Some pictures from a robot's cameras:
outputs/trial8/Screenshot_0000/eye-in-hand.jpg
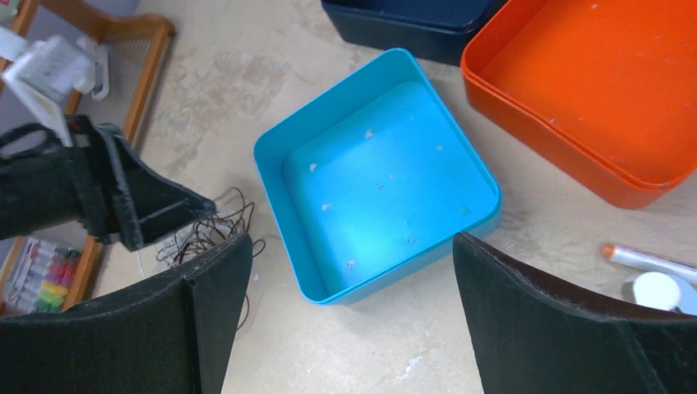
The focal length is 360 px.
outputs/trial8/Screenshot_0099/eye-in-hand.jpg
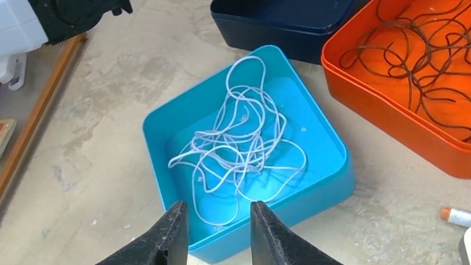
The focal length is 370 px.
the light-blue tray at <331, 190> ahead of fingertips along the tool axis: 113 millimetres
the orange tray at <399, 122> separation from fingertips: 257 millimetres
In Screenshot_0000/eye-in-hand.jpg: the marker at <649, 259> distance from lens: 257 millimetres
